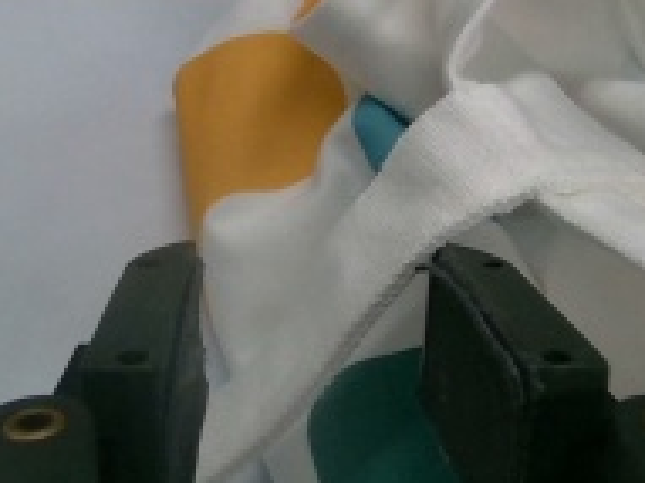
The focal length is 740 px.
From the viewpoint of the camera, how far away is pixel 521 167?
10.1cm

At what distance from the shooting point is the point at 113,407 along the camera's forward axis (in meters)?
0.073

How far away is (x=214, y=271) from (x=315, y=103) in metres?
0.057

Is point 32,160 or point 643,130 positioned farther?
point 32,160

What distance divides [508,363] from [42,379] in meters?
0.150

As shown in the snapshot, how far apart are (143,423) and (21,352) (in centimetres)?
13.7

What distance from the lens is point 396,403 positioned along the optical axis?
0.597 ft

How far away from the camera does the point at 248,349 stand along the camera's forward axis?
19.5cm

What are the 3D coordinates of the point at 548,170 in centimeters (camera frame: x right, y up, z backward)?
(2.9, 0.9, -10.0)

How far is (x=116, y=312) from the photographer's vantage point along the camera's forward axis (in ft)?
0.277

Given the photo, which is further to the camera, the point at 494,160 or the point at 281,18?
the point at 281,18

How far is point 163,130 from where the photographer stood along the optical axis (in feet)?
0.860

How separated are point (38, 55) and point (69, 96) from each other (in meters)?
0.022

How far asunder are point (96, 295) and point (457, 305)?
14.7cm

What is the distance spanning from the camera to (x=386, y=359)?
0.606 ft

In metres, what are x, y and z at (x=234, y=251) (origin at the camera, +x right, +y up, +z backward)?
(-0.025, -0.003, -0.203)

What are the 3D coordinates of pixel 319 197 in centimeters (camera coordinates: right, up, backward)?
(-0.2, 1.2, -19.8)

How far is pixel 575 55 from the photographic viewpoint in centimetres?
16.7

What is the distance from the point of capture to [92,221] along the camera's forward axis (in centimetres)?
22.7

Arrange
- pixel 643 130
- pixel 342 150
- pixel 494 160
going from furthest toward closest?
pixel 342 150, pixel 643 130, pixel 494 160

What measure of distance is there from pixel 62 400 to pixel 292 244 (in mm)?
127

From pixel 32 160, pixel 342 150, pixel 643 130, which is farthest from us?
pixel 32 160
